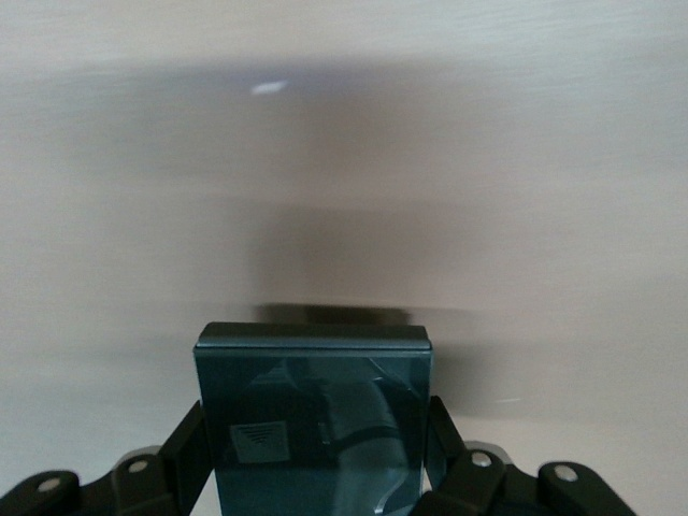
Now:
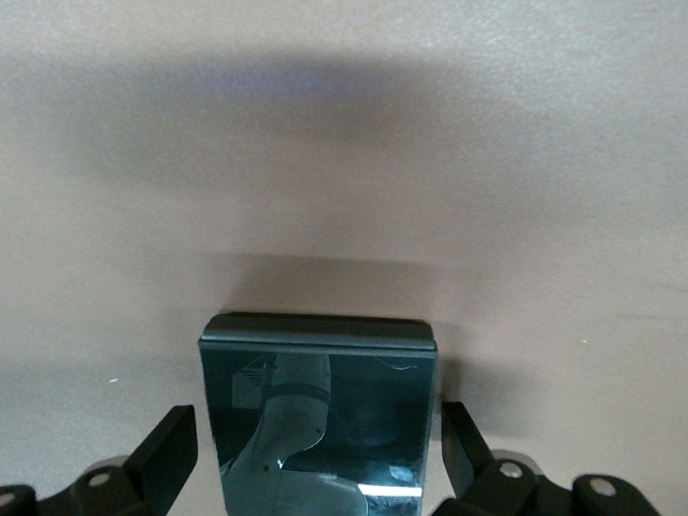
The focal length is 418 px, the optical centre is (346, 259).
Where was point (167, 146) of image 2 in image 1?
[636, 168]
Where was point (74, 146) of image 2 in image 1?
[534, 177]
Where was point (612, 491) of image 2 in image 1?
on the gripper
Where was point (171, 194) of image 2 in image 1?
[626, 214]
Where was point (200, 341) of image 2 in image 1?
moved
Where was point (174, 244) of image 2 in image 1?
[613, 263]
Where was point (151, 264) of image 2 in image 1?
[581, 285]
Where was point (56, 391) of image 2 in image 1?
hidden
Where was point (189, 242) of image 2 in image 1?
[631, 259]
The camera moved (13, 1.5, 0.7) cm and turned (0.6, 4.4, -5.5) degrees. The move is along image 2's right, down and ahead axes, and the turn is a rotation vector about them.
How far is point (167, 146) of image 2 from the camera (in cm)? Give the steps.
Match in image 1: (636, 168)
Lens distortion: small
Without the rotation = (636, 168) rotated by (-0.6, -4.4, 5.5) degrees = (597, 202)
Parallax in x = 597 − 167 = 430 px
Pixels from centre = 597 − 346 = 251 px
Depth = (focal length × move right − pixels from centre × move ahead) / parallax = (418 × 13 − 251 × 0.7) / 430 = (5434 − 175.7) / 430 = 5258.3 / 430 = 12.2 cm
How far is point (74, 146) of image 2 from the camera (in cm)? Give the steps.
Match in image 1: (534, 177)
Lens distortion: small
Without the rotation = (534, 177) rotated by (-0.6, -4.4, 5.5) degrees = (503, 200)
Parallax in x = 503 − 74 = 429 px
Pixels from centre = 503 − 346 = 157 px
Depth = (focal length × move right − pixels from centre × move ahead) / parallax = (418 × 13 − 157 × 0.7) / 429 = (5434 − 109.9) / 429 = 5324.1 / 429 = 12.4 cm
